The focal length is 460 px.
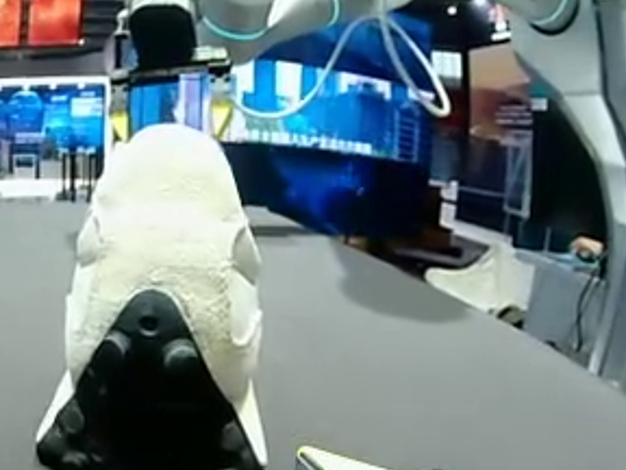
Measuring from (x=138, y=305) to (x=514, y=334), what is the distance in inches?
14.74

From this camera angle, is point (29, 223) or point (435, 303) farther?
point (29, 223)

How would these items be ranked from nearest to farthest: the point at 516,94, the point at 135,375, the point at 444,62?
the point at 135,375
the point at 516,94
the point at 444,62

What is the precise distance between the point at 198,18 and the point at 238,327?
20.40 inches

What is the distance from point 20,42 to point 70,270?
5.735 meters

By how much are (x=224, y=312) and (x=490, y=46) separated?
570.6 centimetres

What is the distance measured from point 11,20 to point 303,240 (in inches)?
225.94

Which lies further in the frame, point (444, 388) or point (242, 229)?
point (444, 388)

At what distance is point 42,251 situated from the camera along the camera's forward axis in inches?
18.61

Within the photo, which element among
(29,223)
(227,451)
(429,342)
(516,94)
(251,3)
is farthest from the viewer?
(516,94)

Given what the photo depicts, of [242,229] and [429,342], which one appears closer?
[242,229]

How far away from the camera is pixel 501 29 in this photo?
4.742 metres

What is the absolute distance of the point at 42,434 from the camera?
0.472ft

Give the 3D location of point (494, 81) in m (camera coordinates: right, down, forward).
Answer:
(2.216, -1.743, 4.855)

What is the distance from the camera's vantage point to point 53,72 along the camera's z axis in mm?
4851

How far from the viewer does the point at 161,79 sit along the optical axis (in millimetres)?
455

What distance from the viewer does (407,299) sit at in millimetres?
464

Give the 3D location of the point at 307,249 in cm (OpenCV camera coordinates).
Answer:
(-0.8, 2.0, 65.9)

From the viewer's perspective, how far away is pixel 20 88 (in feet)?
15.326

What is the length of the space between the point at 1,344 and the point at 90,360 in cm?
15.5

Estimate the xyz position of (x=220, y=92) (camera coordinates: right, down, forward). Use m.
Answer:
(-0.091, -0.154, 0.475)

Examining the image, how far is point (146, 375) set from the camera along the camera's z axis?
4.84 inches

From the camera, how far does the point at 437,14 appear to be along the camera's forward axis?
556.5 cm
